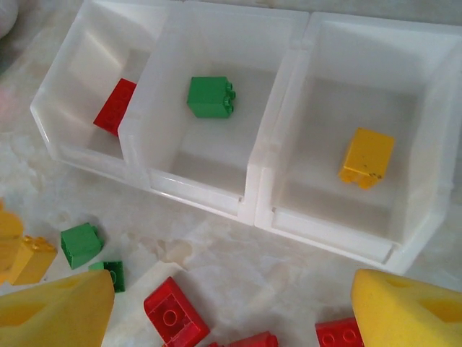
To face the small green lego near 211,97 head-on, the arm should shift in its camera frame up.
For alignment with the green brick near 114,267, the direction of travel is left.
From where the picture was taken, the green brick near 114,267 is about 28.6 centimetres away.
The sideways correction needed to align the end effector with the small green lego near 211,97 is 2.0 centimetres to the left.
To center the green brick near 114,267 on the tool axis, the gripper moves 11.8 centimetres to the left and 13.5 centimetres down.
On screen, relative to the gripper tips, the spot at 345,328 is lower.
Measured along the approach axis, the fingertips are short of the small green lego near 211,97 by 22.3 centimetres.
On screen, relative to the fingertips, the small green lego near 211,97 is higher.
